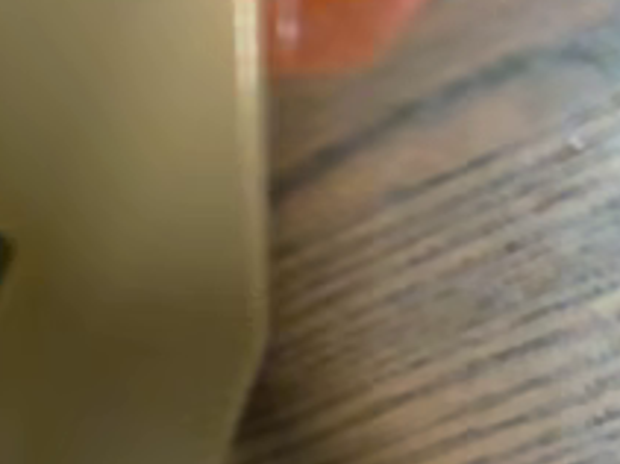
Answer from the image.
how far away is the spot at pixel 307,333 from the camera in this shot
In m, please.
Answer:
Approximately 0.072 m.
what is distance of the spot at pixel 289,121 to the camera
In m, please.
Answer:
About 0.064 m.
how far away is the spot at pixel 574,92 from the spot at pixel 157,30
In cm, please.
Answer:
Roughly 3.3 cm.
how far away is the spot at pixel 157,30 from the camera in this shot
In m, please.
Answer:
It's about 0.044 m away.
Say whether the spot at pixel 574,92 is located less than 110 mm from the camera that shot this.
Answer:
yes
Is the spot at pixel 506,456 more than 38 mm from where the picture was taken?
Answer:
yes
